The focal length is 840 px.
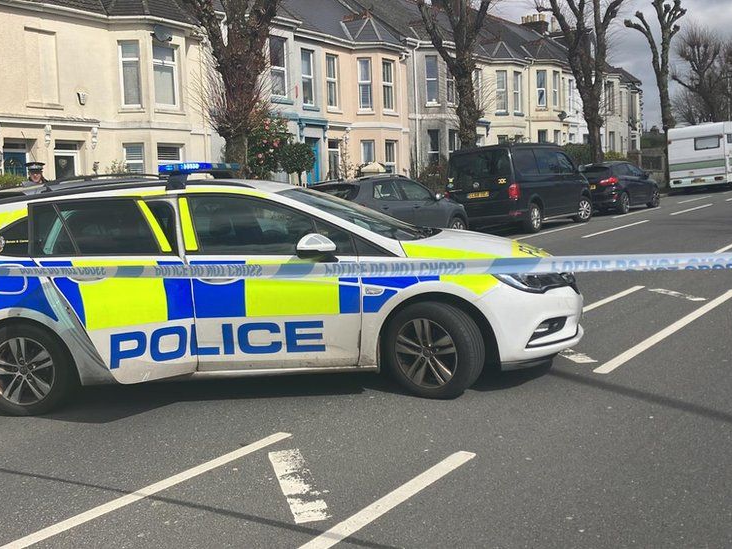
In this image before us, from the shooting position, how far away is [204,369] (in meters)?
5.82

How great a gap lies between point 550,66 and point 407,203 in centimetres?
3322

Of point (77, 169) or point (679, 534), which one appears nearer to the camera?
point (679, 534)

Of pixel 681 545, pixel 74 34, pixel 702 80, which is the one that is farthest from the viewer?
pixel 702 80

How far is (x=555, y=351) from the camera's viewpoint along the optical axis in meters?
5.82

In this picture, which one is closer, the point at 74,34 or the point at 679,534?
the point at 679,534

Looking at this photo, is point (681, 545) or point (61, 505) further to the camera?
point (61, 505)

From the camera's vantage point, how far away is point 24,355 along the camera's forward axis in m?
6.00

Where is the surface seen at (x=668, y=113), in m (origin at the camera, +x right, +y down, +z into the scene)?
(15.10, -8.04, 41.44)

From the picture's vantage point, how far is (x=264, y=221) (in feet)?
19.2

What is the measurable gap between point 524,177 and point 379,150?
17438 millimetres

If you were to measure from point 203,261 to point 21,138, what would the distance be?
19.3 m

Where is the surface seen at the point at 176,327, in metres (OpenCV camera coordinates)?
(-1.26, 0.35, 5.73)

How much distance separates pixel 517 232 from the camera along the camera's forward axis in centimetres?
1907

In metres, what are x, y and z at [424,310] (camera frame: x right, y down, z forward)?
(0.39, 0.24, 5.62)

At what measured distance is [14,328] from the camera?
19.5 feet

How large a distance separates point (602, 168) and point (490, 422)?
785 inches

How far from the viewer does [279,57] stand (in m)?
30.2

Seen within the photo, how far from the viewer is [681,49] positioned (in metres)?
61.7

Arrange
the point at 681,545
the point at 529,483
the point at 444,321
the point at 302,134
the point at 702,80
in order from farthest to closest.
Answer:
the point at 702,80, the point at 302,134, the point at 444,321, the point at 529,483, the point at 681,545

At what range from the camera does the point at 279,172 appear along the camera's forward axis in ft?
92.3

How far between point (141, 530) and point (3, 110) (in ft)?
68.9

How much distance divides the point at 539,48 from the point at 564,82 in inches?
109
